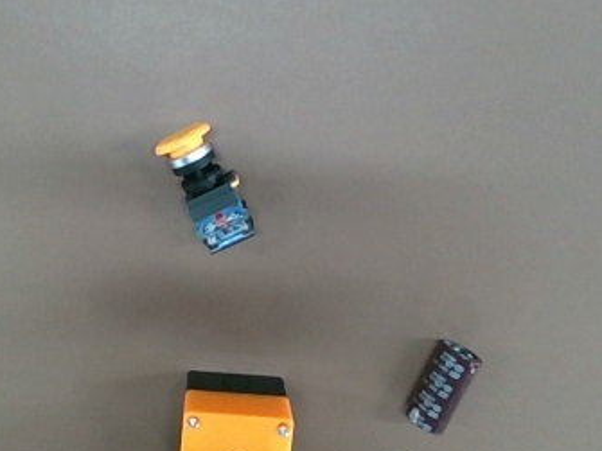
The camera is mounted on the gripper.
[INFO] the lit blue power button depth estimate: Not in view.
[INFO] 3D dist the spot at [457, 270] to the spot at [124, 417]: 10 inches.
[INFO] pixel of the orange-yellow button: [205, 193]
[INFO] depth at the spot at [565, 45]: 19 inches.
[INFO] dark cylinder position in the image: [441, 383]
